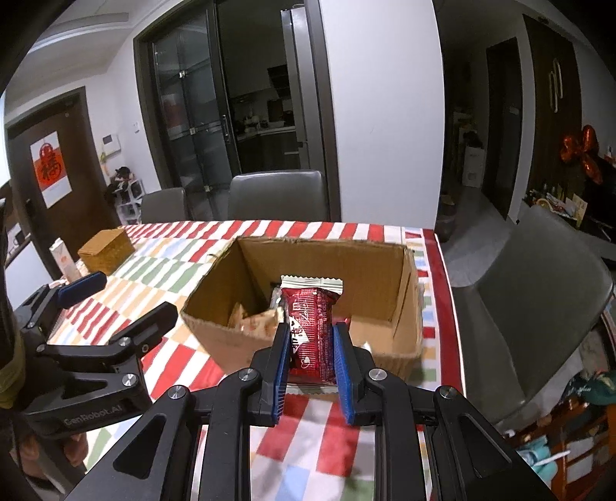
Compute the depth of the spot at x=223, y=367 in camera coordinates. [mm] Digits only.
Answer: 278
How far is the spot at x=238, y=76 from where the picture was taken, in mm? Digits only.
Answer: 2712
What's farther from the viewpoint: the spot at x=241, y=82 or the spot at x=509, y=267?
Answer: spot at x=241, y=82
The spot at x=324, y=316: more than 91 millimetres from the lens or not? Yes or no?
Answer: Yes
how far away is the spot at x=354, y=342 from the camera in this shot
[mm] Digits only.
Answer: 328
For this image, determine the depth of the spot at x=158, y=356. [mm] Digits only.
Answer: 339
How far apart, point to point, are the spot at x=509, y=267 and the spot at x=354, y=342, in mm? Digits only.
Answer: 550
